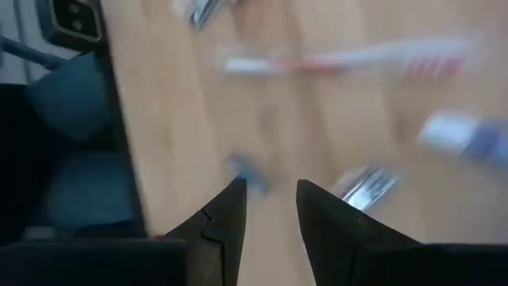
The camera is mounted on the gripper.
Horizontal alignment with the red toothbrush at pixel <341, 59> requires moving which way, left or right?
Right.
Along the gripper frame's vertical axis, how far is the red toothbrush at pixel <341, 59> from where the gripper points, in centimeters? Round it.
Up 5 centimeters.
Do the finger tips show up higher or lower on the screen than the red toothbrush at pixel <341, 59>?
The finger tips are lower in the image.
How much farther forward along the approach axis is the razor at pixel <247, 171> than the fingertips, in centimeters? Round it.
Around 10 centimeters.
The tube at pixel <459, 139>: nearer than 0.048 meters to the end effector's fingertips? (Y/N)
N.
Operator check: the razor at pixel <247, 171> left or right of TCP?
Left.
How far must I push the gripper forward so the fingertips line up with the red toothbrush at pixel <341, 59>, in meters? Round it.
Around 0.09 meters.
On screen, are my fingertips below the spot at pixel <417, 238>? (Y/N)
N.
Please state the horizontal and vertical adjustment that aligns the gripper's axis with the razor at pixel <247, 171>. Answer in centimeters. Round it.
Left 1 centimeter / down 4 centimeters.
